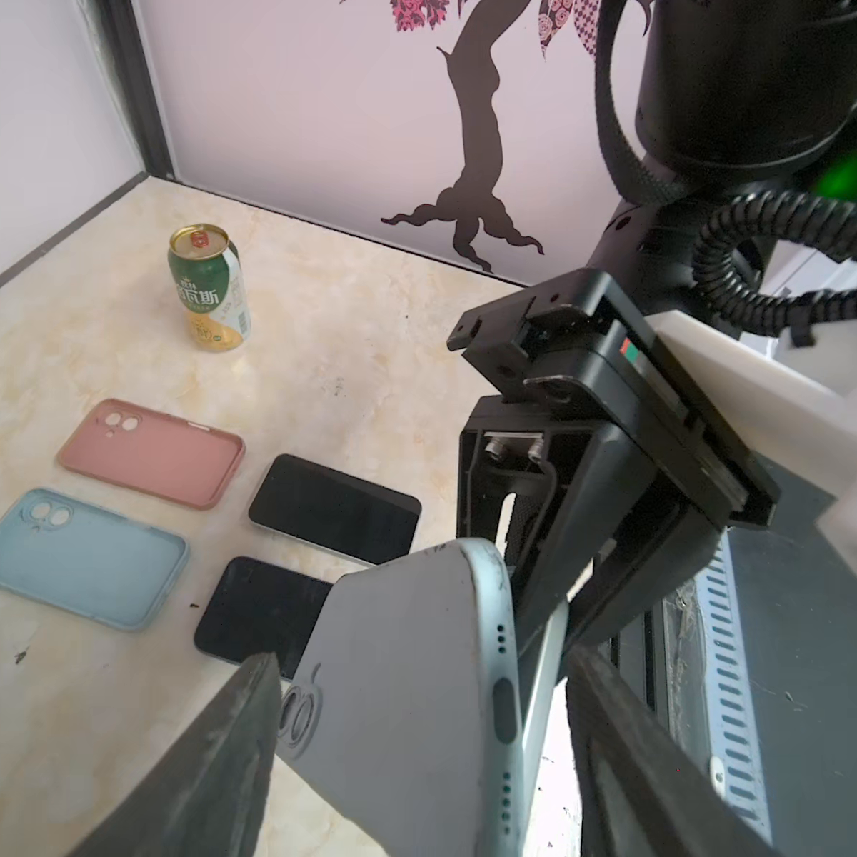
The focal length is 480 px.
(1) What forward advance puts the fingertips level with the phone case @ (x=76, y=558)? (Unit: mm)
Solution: 232
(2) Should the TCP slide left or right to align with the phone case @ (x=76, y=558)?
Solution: left
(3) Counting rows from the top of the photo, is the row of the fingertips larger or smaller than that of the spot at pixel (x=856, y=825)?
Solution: smaller
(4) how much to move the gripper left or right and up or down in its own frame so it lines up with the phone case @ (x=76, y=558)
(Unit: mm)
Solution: 274 left, 185 down
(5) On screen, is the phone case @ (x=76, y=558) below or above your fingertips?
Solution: above
